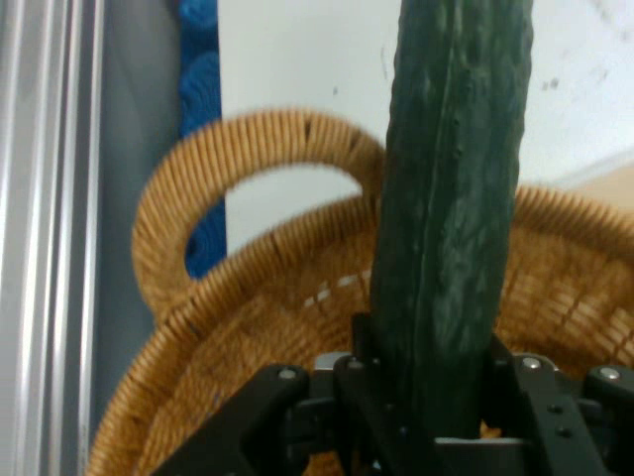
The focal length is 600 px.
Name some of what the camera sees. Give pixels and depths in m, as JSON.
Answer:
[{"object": "cucumber", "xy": [455, 218], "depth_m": 0.135}]

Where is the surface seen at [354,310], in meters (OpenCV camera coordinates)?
(0.016, 0.033, 0.268)

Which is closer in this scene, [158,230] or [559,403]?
[559,403]

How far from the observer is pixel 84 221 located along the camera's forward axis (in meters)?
0.417

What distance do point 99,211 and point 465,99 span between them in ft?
1.168

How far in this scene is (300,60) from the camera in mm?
378

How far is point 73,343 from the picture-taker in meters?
0.391

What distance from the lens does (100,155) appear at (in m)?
0.444

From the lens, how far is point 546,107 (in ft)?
1.083

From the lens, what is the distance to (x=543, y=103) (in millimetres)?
331

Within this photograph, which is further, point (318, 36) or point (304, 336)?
point (318, 36)

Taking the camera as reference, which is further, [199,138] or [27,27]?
[27,27]

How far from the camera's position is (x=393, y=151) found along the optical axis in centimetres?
14.2

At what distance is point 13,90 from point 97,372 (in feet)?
0.692

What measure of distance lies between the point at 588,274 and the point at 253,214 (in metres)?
0.188

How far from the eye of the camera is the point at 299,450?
0.428 feet

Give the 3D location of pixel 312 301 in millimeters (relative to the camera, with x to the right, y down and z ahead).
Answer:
(-2, 28, 262)

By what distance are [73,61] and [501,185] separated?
38.8 cm
